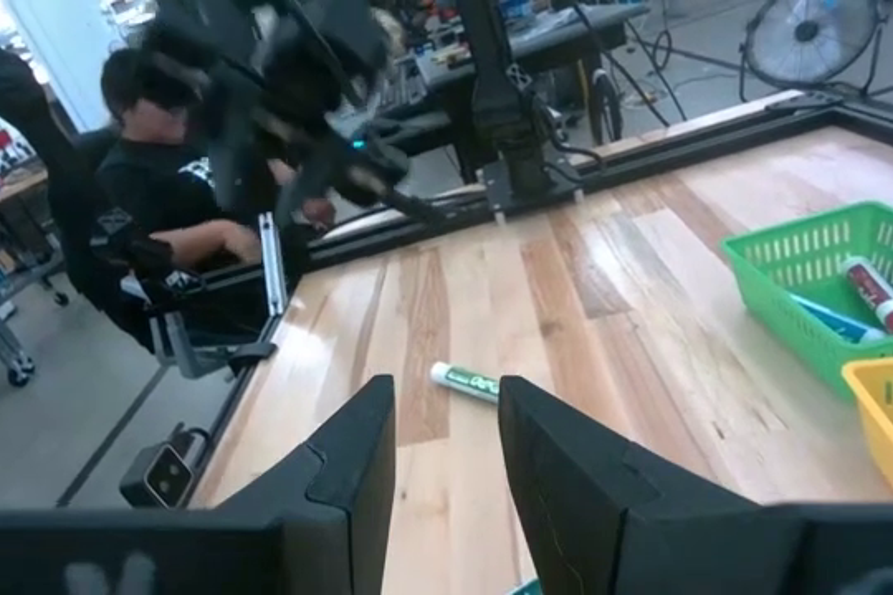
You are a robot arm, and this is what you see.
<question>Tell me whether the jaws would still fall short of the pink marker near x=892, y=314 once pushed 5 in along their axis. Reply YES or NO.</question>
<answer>YES</answer>
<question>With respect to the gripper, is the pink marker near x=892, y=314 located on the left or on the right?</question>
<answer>The answer is right.</answer>
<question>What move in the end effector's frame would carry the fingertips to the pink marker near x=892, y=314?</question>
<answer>Shift 12.1 in to the right, 2.9 in down and 8.7 in forward.</answer>
